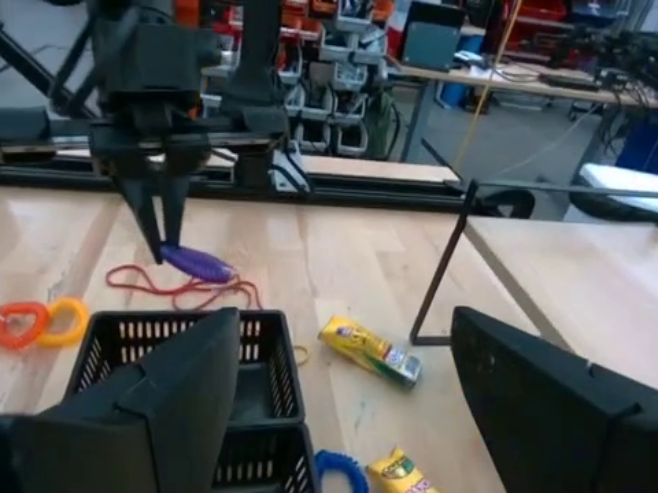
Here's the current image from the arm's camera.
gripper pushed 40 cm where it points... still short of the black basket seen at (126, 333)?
No.
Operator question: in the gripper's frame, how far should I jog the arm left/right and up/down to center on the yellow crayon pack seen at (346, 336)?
3 cm to the right; 16 cm down.
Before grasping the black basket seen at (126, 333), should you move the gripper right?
No.
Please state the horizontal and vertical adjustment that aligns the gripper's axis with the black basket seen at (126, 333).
15 cm to the left; 14 cm down.
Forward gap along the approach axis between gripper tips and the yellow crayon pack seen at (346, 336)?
Approx. 26 cm.
